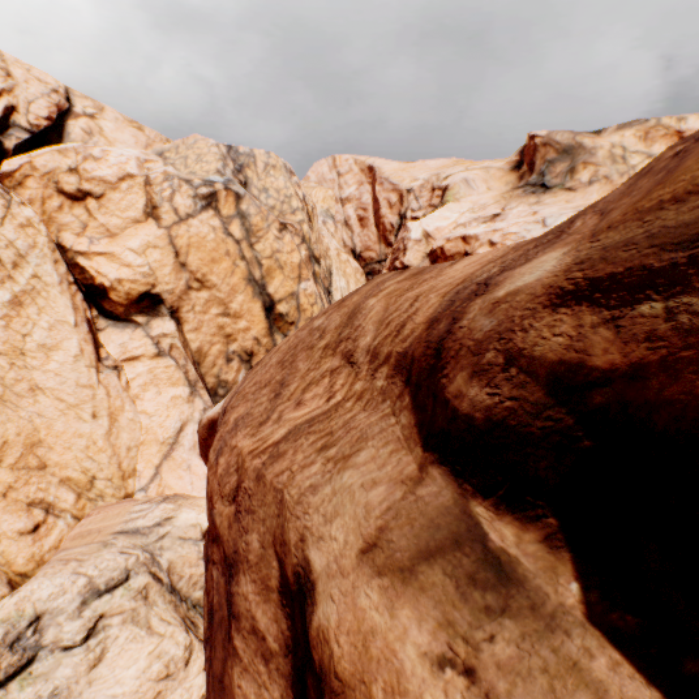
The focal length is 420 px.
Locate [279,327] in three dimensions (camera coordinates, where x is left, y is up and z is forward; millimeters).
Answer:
(4978, 1497, 29226)

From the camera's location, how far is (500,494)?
119 inches

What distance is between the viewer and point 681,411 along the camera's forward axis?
2071 mm

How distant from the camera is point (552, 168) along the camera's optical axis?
3360cm

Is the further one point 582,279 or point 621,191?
point 621,191

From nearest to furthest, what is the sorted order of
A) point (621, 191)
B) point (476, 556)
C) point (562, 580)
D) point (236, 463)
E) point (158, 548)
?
1. point (562, 580)
2. point (476, 556)
3. point (621, 191)
4. point (236, 463)
5. point (158, 548)

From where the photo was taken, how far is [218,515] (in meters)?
5.32

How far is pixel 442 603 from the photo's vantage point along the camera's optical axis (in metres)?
2.63

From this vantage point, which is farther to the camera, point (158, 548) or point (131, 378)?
point (131, 378)

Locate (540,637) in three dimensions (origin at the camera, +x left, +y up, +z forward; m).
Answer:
(-1.06, -1.60, 2.36)

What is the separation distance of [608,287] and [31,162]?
2680 centimetres

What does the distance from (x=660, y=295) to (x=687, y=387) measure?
1.71 ft

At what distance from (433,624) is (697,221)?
2.79m

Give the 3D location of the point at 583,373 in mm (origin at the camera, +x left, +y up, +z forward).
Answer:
(-1364, -144, 2522)

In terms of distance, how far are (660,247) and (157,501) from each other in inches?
692

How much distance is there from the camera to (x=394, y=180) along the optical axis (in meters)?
41.4

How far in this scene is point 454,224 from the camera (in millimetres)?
33288

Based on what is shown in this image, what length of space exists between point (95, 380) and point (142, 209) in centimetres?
1067

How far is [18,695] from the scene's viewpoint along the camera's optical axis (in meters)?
10.2

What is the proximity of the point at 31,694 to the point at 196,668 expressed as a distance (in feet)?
14.2

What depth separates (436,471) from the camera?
3380 millimetres

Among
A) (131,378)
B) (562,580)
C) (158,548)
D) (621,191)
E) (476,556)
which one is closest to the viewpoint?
(562,580)
